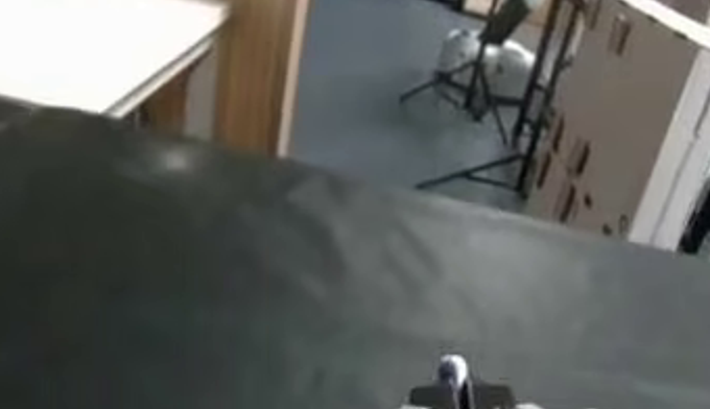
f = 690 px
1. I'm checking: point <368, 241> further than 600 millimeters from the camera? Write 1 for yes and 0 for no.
0
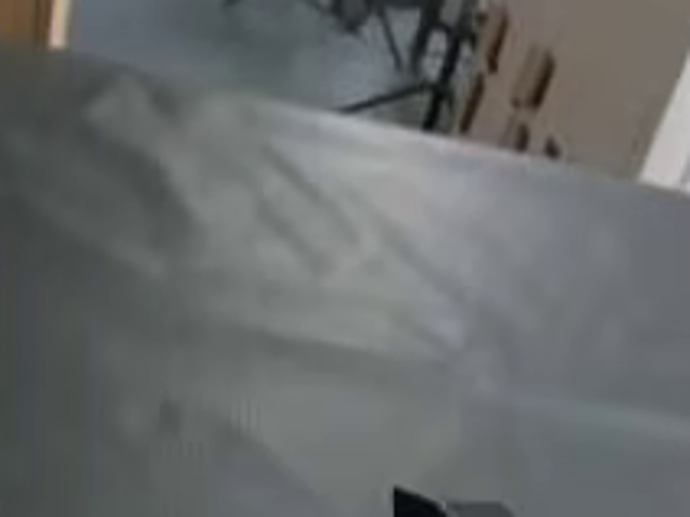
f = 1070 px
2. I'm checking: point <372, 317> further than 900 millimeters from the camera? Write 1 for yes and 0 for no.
0
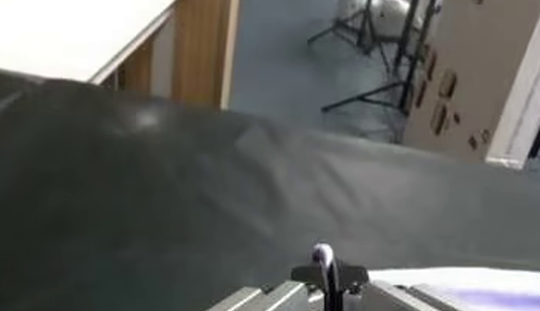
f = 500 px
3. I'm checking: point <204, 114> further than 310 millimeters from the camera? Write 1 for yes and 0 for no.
1
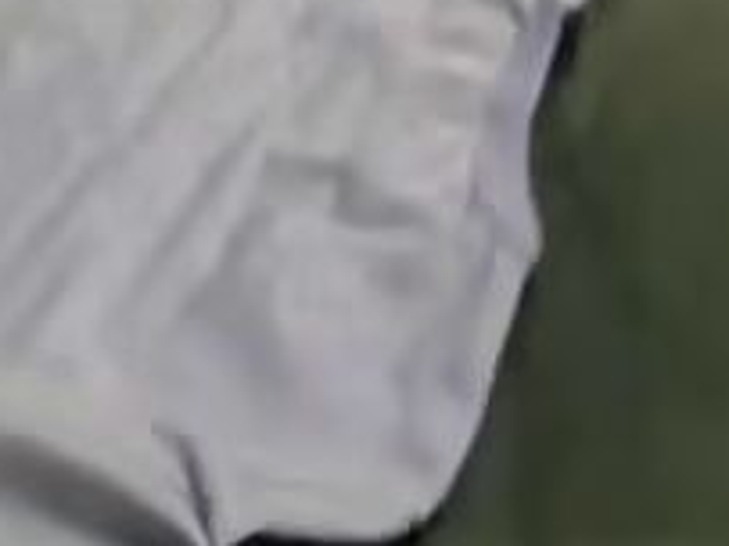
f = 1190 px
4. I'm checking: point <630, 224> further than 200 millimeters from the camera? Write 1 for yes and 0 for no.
1
